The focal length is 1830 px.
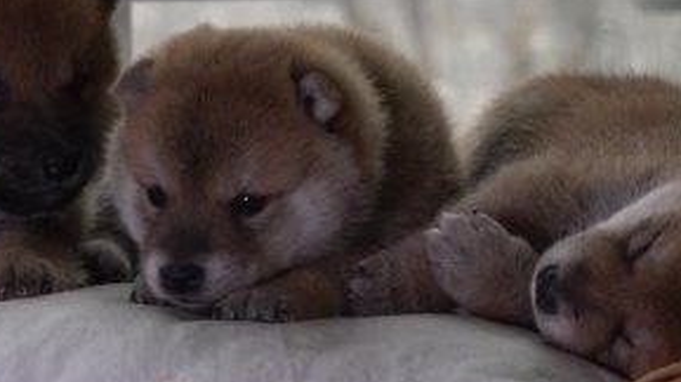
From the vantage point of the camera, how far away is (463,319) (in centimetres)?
249

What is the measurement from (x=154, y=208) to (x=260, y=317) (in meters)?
0.28

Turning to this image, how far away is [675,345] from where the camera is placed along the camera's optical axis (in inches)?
90.3

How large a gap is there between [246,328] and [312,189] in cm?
36

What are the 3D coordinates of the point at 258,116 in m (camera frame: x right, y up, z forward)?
(-0.12, 0.11, 2.61)

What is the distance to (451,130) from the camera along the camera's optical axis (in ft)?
10.2

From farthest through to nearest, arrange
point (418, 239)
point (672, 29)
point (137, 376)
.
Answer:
point (672, 29) > point (418, 239) > point (137, 376)

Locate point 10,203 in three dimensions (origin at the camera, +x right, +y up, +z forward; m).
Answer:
(-0.52, -0.02, 2.86)

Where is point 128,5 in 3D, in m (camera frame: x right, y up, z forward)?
(-0.51, 0.45, 4.40)

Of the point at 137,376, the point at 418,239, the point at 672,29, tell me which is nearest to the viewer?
the point at 137,376

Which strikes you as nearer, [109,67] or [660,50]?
[109,67]

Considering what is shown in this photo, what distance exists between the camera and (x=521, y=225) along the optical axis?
266 cm

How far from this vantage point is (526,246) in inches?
100

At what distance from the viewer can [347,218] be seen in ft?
8.94

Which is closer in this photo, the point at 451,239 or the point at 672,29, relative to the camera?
the point at 451,239

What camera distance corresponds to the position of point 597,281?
7.63 ft

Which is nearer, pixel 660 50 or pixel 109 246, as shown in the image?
pixel 109 246

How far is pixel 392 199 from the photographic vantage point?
282 centimetres

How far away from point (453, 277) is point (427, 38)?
2183 mm

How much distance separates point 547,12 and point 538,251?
7.00 ft

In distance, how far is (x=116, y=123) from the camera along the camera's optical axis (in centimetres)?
289

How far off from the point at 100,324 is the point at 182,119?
1.21ft

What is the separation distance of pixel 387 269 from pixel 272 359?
434 millimetres
